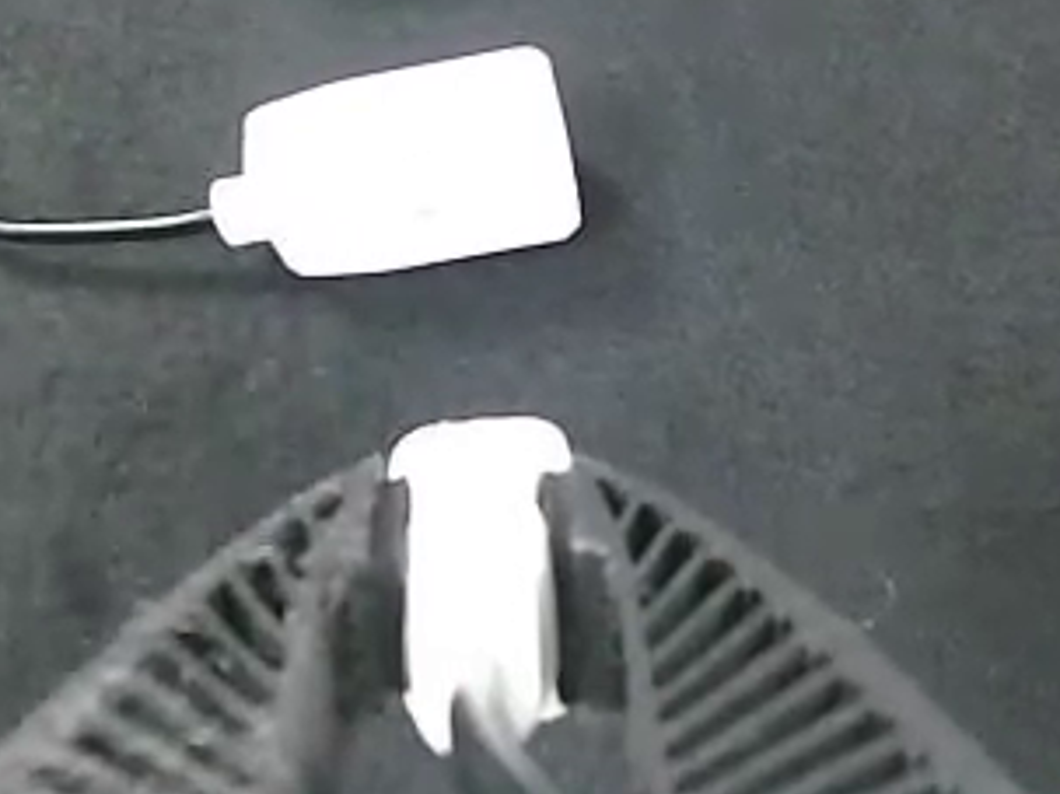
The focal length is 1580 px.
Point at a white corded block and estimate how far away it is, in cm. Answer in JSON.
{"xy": [481, 585], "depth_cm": 12.0}
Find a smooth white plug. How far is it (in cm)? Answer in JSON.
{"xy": [421, 166], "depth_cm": 23.6}
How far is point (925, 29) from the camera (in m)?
0.266
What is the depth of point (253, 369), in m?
0.247
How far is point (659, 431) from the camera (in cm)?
23.8
